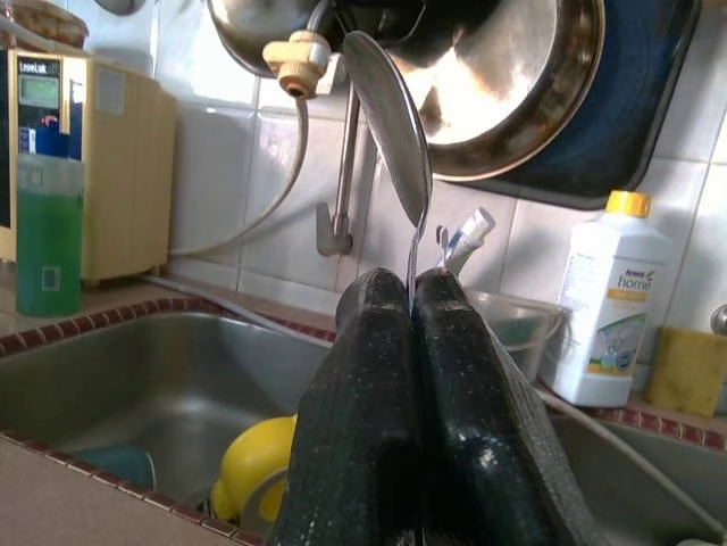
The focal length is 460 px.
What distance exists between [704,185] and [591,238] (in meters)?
0.154

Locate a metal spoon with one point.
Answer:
[393, 125]

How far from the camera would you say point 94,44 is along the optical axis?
0.743 meters

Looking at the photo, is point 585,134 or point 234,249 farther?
point 234,249

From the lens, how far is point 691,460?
46.2 centimetres

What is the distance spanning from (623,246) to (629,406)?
7.34 inches

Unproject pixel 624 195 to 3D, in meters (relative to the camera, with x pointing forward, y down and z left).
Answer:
(0.470, -0.073, -0.271)

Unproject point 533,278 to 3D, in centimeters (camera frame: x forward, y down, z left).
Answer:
(57.3, 1.6, -21.5)

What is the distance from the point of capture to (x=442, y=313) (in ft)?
0.250

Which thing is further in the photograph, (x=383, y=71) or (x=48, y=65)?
(x=48, y=65)

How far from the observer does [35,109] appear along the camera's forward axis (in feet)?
1.847

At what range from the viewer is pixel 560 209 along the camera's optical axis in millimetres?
556

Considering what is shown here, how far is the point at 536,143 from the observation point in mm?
492

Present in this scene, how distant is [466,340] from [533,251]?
0.541 meters

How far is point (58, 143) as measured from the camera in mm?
484

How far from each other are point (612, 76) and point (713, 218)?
199mm

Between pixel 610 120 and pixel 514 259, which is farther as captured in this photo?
pixel 514 259

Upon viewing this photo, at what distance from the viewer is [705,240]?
51.1 cm
